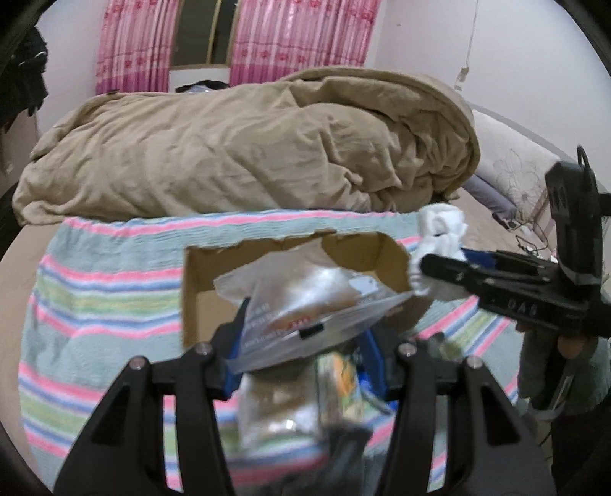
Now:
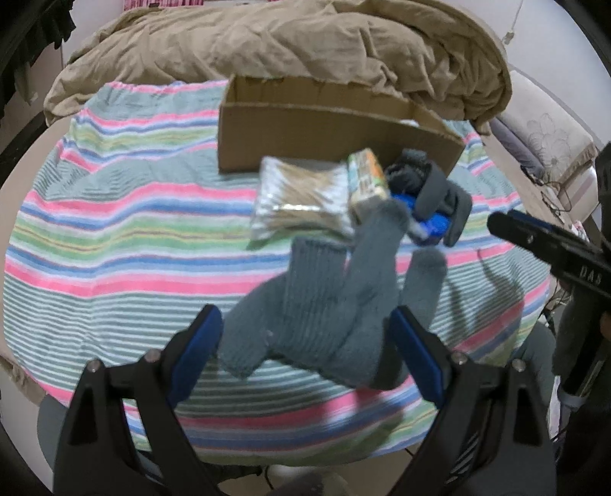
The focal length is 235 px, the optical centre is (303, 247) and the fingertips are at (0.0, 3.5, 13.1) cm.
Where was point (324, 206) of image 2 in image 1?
[297, 424]
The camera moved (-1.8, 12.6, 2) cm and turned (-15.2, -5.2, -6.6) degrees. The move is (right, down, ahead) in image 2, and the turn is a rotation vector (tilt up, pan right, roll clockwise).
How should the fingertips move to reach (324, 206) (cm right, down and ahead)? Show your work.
Same point in image 1: (297, 424)
Lens distortion: too large to triangulate
Estimated depth ≈ 15.8 cm
Right of the camera = (x − centre x) × depth / focal length = (324 − 303) × 15.8 / 235 = 1.4 cm
Down from the camera = (y − centre y) × depth / focal length = (206 − 247) × 15.8 / 235 = -2.8 cm
Offset = (right, down, depth) − fingertips = (1.4, -2.8, 15.8) − (0.0, 3.5, 13.1) = (1.4, -6.3, 2.7) cm
Between the fingers? no
